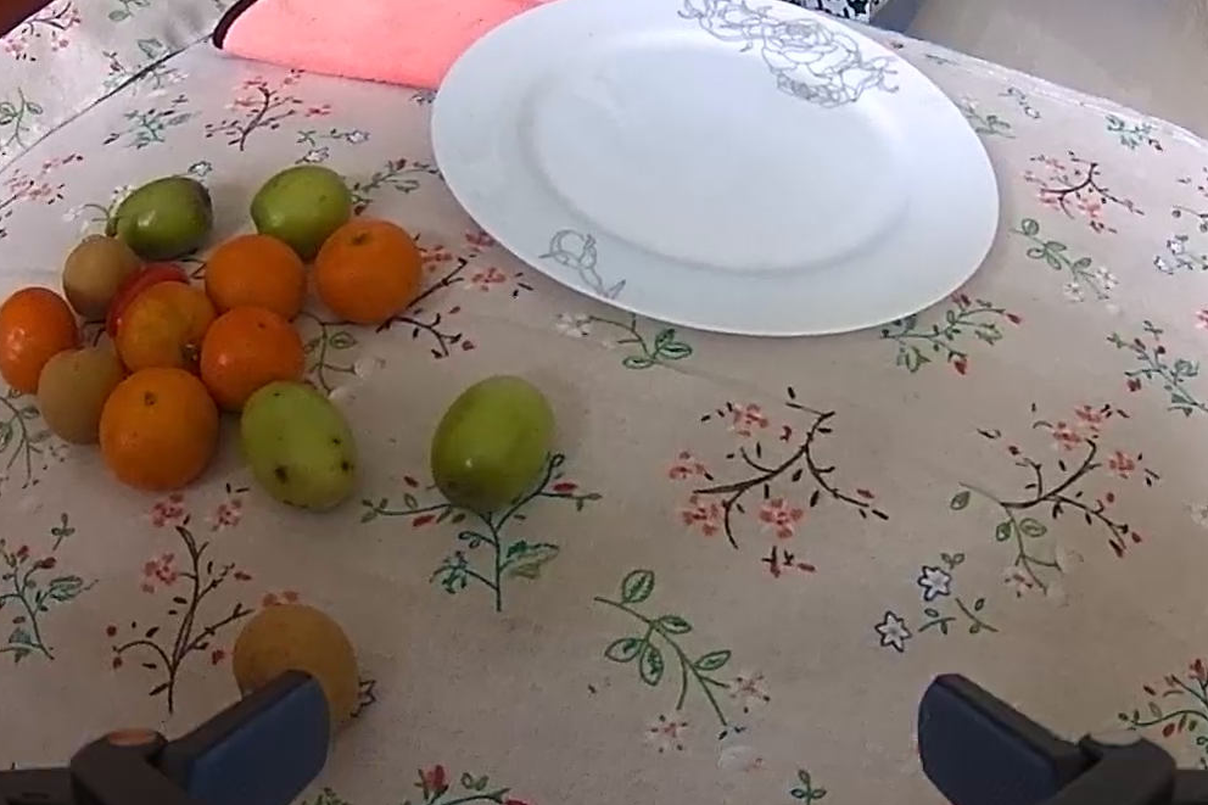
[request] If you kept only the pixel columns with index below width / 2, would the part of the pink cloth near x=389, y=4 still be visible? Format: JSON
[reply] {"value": "yes"}
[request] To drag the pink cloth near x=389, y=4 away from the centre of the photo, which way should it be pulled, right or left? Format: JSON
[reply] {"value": "left"}
